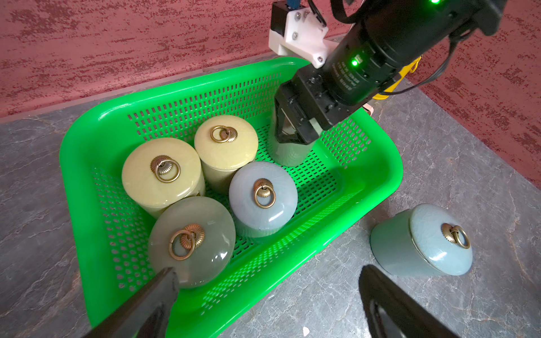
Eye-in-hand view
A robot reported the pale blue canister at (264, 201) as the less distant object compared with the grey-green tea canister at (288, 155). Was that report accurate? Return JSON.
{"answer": "yes"}
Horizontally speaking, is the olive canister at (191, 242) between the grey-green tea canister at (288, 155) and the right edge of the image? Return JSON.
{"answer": "no"}
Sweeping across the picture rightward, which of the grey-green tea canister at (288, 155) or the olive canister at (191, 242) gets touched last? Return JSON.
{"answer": "the grey-green tea canister"}
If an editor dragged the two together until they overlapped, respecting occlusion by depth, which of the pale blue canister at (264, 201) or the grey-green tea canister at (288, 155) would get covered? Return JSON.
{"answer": "the grey-green tea canister"}
